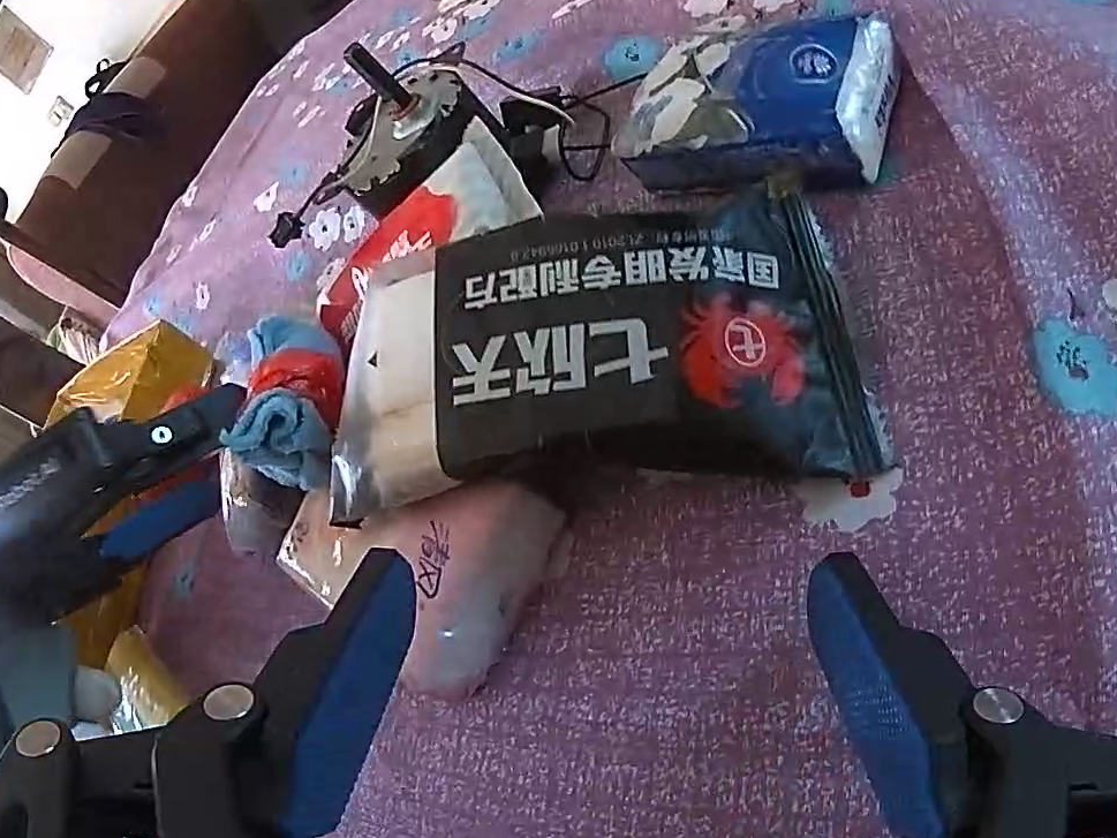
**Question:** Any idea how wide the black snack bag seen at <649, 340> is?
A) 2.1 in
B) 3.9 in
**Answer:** A

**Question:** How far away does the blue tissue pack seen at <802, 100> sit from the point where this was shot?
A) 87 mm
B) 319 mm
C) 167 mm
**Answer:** C

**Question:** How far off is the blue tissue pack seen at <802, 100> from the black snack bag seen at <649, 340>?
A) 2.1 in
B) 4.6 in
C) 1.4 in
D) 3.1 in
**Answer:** D

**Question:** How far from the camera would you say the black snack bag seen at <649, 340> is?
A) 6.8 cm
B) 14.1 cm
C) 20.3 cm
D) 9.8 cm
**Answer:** B

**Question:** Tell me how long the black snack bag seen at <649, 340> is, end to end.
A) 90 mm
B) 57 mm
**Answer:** A

